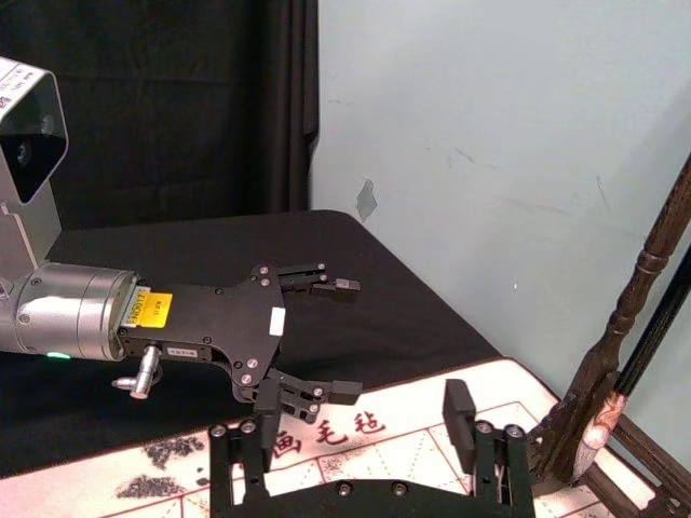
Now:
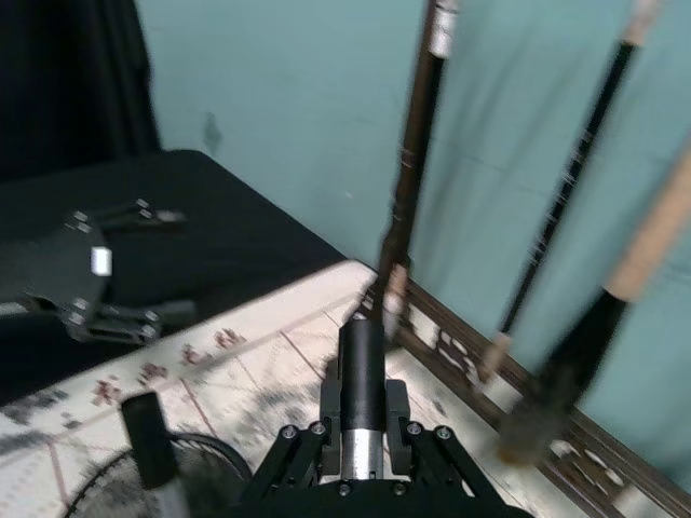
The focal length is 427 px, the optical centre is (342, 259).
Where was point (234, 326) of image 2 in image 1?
[375, 410]
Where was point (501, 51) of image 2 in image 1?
out of view
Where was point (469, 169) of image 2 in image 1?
out of view
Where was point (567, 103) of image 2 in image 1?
out of view
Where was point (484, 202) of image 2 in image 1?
out of view
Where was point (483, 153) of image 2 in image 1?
out of view
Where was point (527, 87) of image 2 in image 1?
out of view
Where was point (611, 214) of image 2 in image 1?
out of view
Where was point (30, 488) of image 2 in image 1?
out of view
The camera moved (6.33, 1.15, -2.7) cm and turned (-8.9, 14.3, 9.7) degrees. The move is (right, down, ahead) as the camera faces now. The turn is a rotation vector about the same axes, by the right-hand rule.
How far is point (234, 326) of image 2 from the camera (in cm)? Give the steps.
Same point in image 1: (375, 410)
Lens distortion: small
Corrected for the turn = (375, 410) rotated by (8.9, -14.3, -9.7) degrees = (288, 341)
Shift in x = 288 - 234 = 54 px
Pixels from centre = 288 - 342 = -54 px
Depth = (focal length · move right - pixels from centre · move ahead) / shift = (427 · 6.33 - (-54) · (-2.7)) / 54 = (2702.91 - 145.8) / 54 = 2557.11 / 54 = 47.4 cm
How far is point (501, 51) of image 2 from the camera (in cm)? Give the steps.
Same point in image 1: out of view, so can't triangulate
Estimated depth ≈ 34.9 cm
